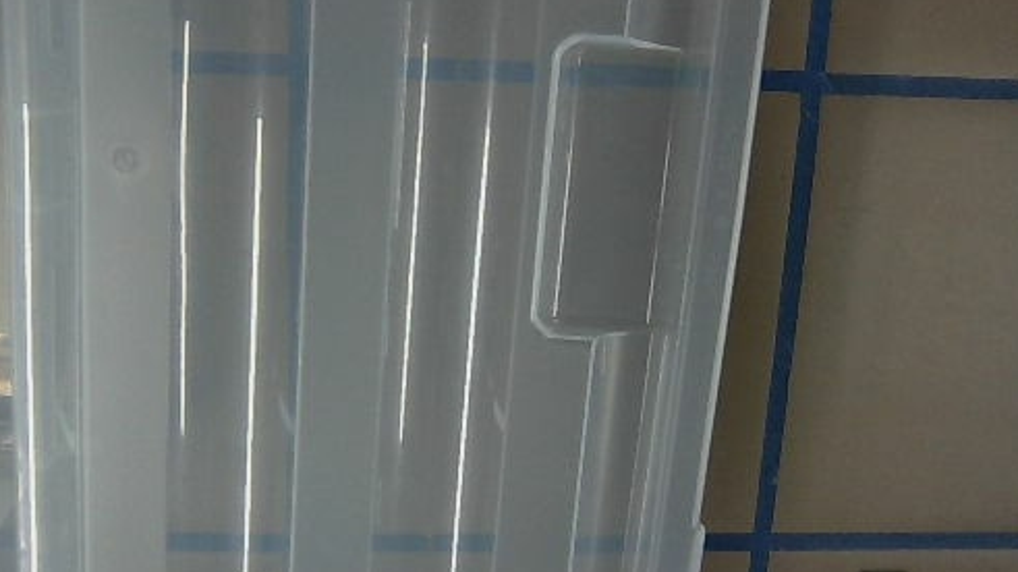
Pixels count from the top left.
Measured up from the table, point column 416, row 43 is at 0.0 cm.
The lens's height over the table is 45.3 cm.
